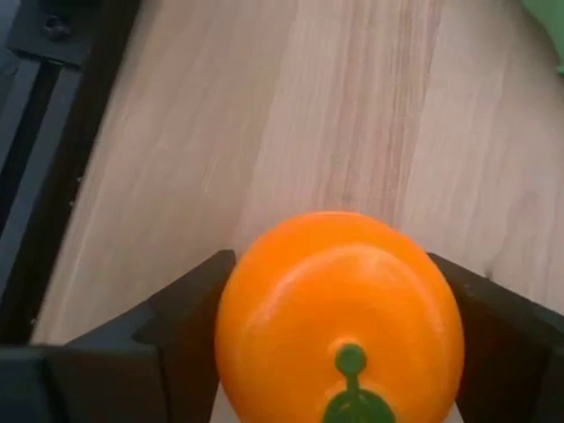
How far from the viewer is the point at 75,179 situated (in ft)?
0.388

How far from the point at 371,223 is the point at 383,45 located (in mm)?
73

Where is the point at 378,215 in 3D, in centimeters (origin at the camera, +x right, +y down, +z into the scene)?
(3.0, 0.1, 11.6)

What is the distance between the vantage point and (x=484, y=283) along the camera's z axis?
0.079 metres

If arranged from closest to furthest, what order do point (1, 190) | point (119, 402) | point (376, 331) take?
point (119, 402) → point (376, 331) → point (1, 190)

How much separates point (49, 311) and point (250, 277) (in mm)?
75

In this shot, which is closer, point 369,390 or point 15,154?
point 369,390

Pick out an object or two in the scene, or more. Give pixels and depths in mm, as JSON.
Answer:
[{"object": "orange", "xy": [338, 317], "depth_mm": 69}]

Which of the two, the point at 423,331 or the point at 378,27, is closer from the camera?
the point at 423,331

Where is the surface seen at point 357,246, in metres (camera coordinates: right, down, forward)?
(0.015, 0.007, 0.074)

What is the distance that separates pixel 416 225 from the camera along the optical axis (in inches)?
4.56

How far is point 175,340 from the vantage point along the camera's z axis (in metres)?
0.062

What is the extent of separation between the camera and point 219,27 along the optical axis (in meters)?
0.125

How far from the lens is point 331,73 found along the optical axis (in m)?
0.122

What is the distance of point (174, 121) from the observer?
4.77 inches

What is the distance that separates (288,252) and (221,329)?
0.020 meters

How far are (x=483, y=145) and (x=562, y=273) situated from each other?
4.6 centimetres

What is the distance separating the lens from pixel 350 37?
124 millimetres
